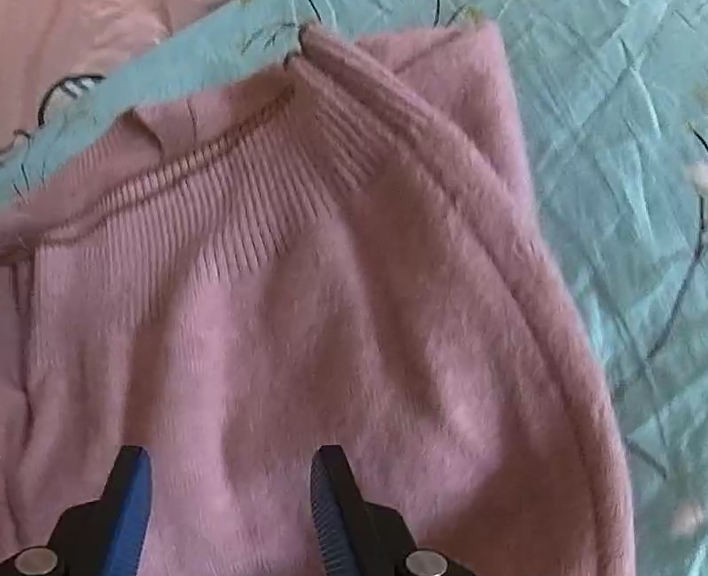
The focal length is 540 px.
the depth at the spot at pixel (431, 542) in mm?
156mm.
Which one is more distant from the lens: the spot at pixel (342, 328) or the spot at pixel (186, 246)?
The spot at pixel (186, 246).
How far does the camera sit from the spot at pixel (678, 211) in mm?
166mm.
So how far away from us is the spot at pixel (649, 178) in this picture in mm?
174mm.
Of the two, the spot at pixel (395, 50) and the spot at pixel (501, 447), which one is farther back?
The spot at pixel (395, 50).
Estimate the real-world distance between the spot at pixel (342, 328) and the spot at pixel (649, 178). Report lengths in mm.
126mm.
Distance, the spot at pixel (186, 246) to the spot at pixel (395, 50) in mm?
129mm.
